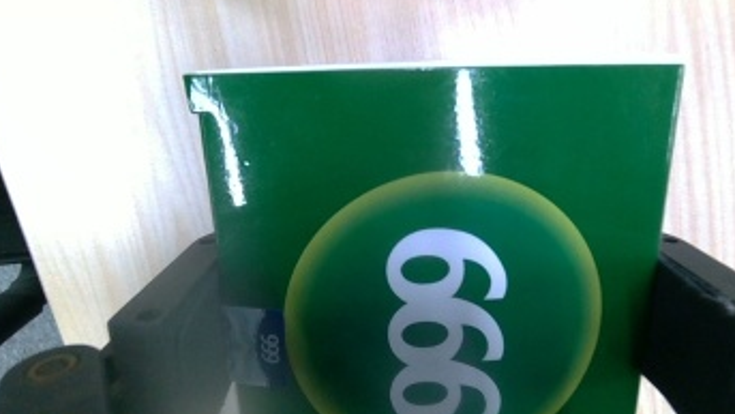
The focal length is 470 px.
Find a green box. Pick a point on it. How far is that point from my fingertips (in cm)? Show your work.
Where the fingertips would meet: at (427, 258), depth ~ 11.2 cm
Green box: at (438, 196), depth ~ 7.4 cm
Ahead = object depth - fingertip depth = 7.4 - 11.2 = -3.8 cm
Right of the fingertips ~ -0.1 cm
Down from the fingertips ~ -1.3 cm
Distance = sqrt(ahead**2 + right**2 + down**2) = sqrt((-3.8)**2 + (-0.1)**2 + (-1.3)**2) = 4.0 cm
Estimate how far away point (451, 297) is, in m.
0.078
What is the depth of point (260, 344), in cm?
8.3
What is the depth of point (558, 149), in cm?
7.3
